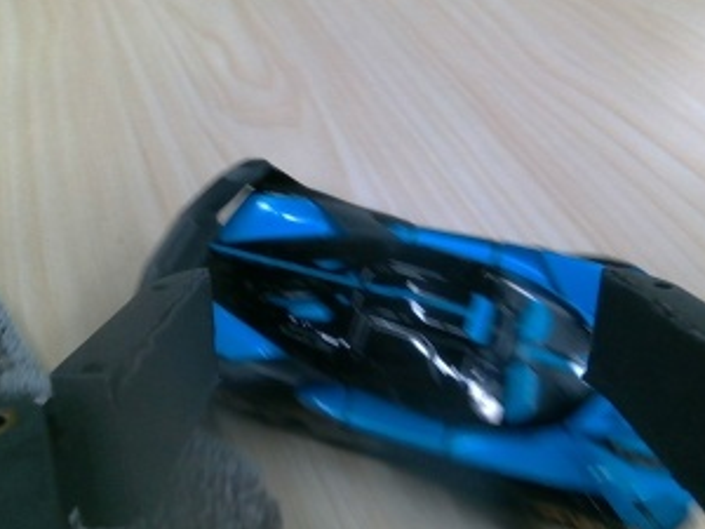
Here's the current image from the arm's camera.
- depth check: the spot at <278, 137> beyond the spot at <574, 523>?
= Yes.
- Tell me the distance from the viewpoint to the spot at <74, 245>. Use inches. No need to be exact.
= 8
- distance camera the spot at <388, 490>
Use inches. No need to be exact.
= 5
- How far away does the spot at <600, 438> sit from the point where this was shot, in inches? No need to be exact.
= 4
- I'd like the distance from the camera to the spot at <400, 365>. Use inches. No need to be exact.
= 5
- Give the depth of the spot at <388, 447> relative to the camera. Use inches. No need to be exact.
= 5
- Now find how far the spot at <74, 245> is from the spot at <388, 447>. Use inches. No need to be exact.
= 6
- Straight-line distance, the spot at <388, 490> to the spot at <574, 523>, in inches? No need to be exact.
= 2
